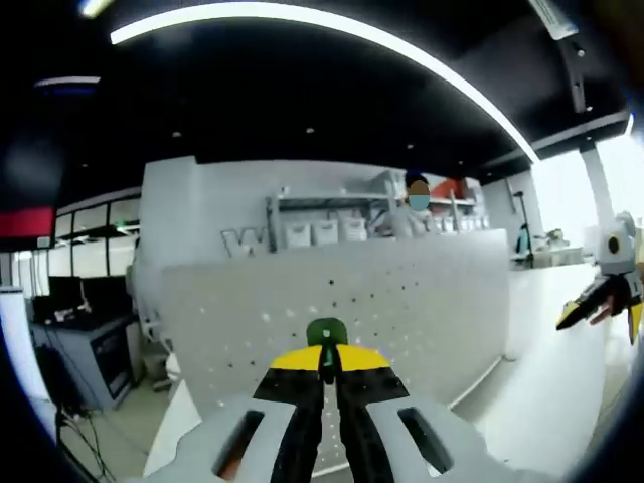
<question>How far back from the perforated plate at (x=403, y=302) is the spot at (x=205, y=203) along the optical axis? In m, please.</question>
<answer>~2.09 m</answer>
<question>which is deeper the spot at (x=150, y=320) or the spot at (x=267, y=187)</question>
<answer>The spot at (x=267, y=187)</answer>
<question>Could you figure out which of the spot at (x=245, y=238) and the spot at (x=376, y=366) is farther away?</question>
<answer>The spot at (x=245, y=238)</answer>
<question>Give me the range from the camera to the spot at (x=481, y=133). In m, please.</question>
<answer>~2.44 m</answer>
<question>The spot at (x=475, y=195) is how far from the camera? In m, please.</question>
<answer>~3.66 m</answer>
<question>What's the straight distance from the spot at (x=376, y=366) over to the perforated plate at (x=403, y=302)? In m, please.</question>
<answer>~0.21 m</answer>
